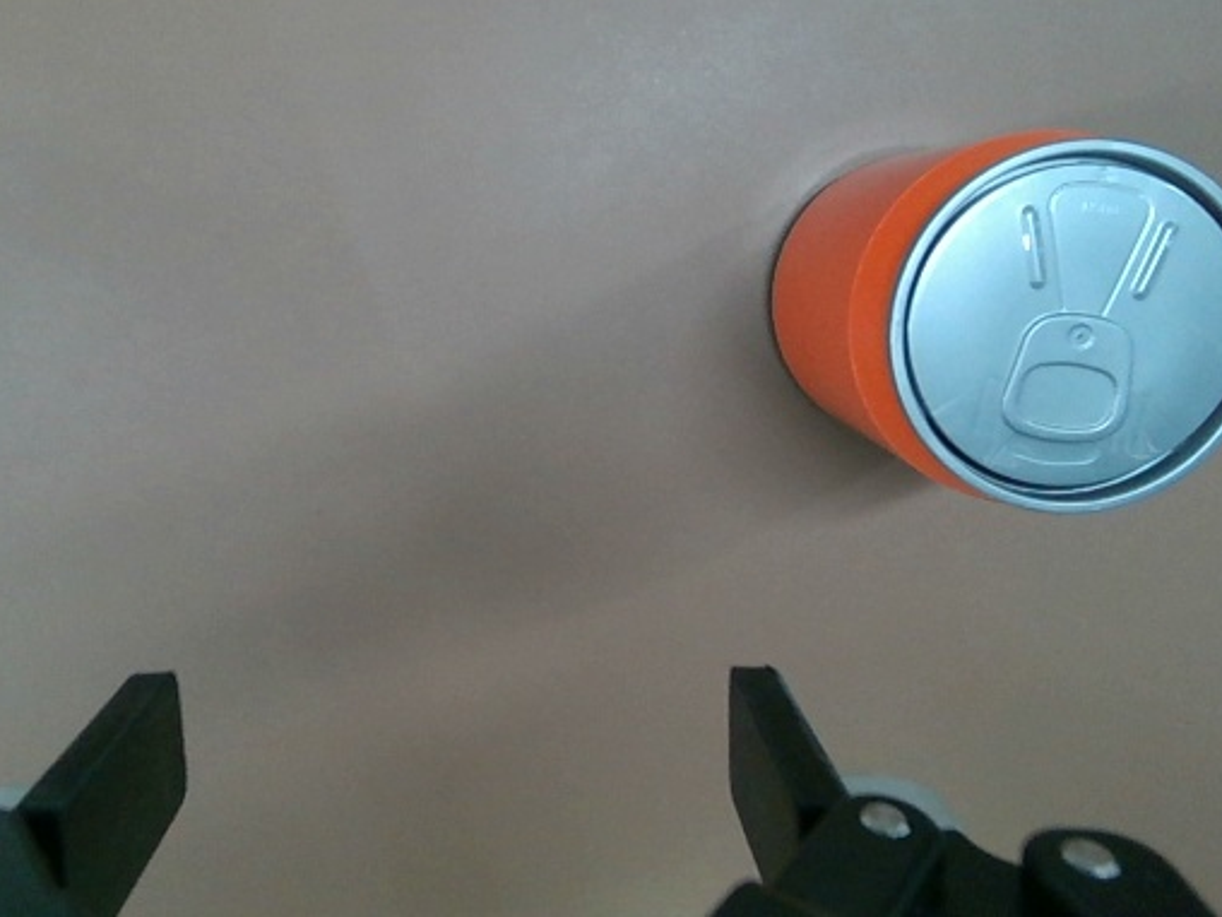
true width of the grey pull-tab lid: 16cm
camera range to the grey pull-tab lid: 40cm
